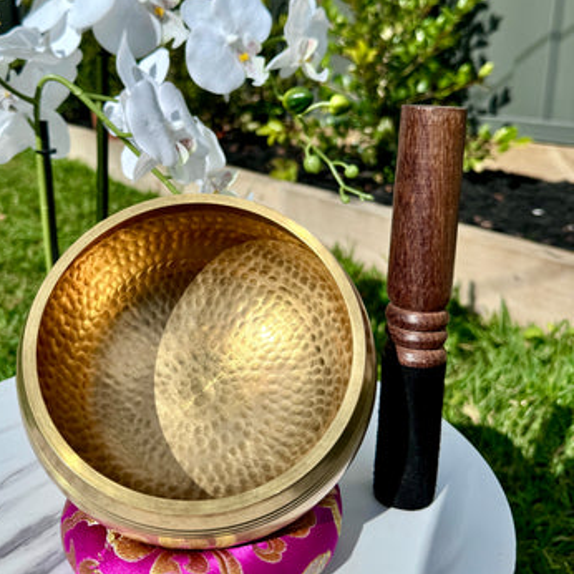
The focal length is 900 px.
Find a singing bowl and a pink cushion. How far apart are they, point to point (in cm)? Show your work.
Singing bowl: pixel (196, 372), depth ≈ 40.5 cm
Pink cushion: pixel (201, 568), depth ≈ 36.2 cm
Gap in the image plane ≈ 7.2 cm
Depth gap = 40.5 − 36.2 = 4.3 cm
Straight-line distance = √(gap in the image plane² + depth gap²) = √(7.2² + 4.3²) = 8.4 cm
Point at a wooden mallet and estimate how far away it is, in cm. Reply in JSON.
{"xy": [417, 302], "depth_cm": 39.6}
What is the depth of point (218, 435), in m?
0.39
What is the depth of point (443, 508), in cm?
42.7
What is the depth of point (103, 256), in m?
0.41
